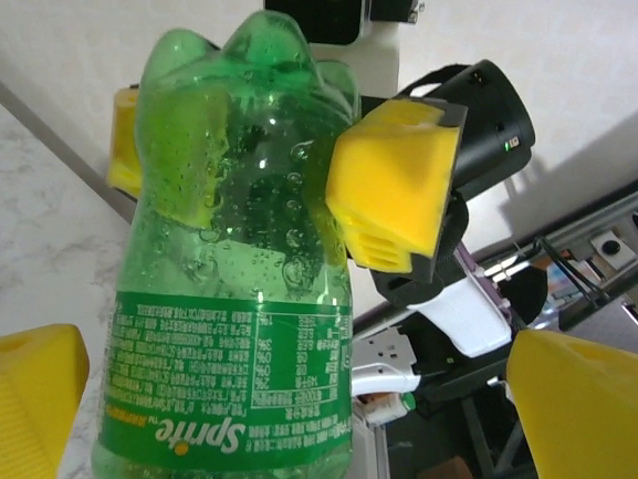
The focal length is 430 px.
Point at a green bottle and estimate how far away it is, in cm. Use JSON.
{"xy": [226, 383], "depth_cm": 8.4}
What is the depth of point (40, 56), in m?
0.642
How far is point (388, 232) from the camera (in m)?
0.100
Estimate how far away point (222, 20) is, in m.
0.592
